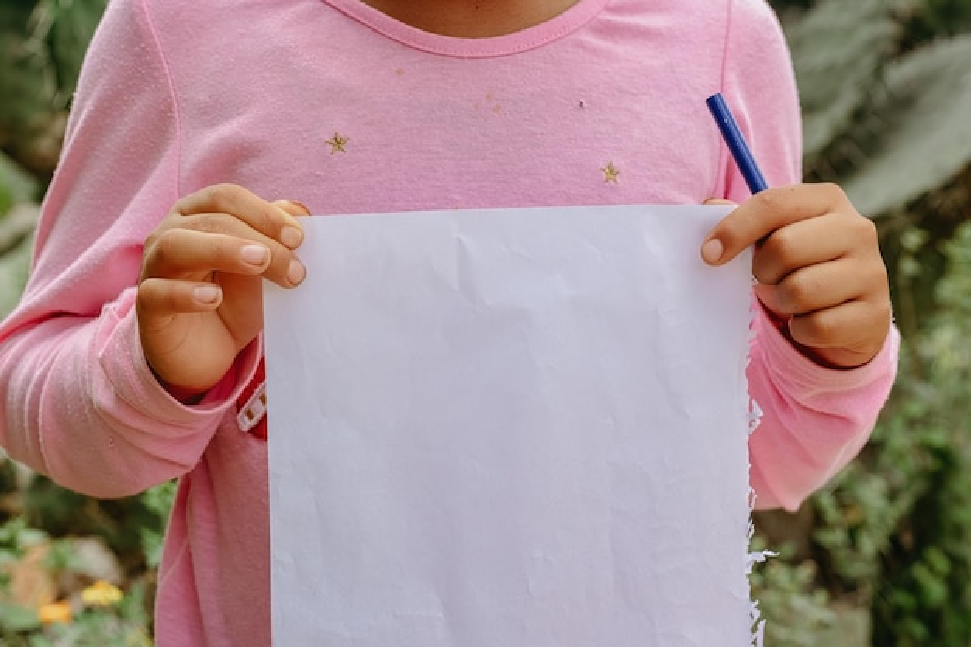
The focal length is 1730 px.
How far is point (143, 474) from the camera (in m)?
0.760
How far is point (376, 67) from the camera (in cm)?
76.7
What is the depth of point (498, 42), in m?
0.768
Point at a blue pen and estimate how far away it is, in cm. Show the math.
Position in the image: (736, 143)
Edges: (712, 95), (760, 190)
Size in the image = √((760 − 712)² + (190 − 95)²) = 106 px
True size ≈ 4.2 cm
Distance from the camera = focal length × true size ÷ size in the image = 1730 × 4.2 ÷ 106 = 68.5 cm
